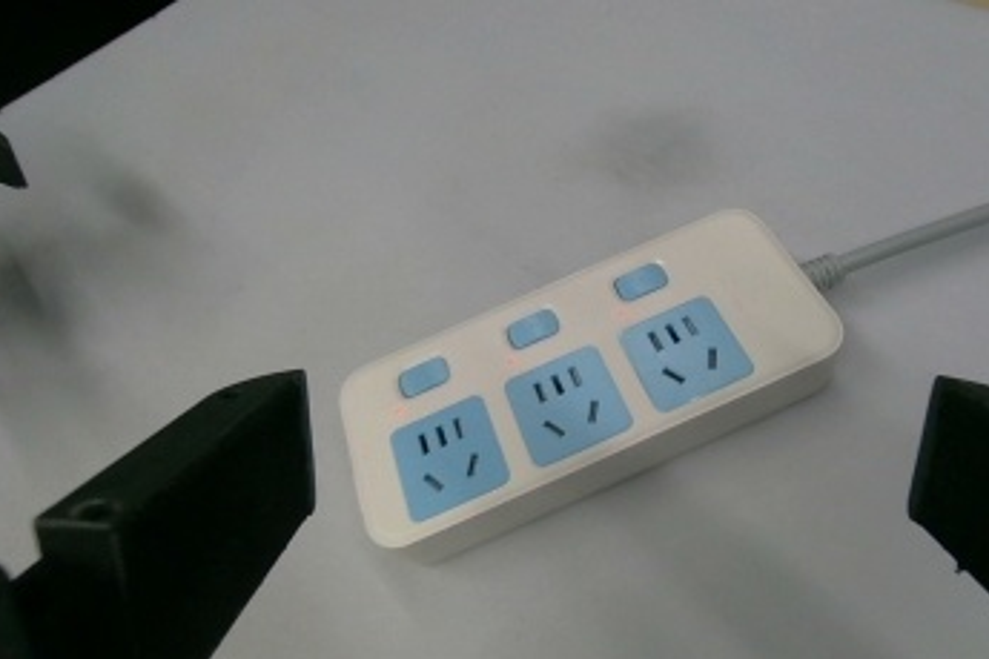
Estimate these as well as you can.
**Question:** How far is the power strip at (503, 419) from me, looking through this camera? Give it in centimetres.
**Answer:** I'd estimate 20.5 cm.

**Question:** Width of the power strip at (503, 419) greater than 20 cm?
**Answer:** No.

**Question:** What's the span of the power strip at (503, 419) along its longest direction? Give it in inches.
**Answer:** close to 6.5 in

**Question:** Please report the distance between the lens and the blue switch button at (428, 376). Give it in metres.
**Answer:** About 0.219 m.

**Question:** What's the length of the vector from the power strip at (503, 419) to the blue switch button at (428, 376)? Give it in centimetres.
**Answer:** The distance is about 3.3 cm.

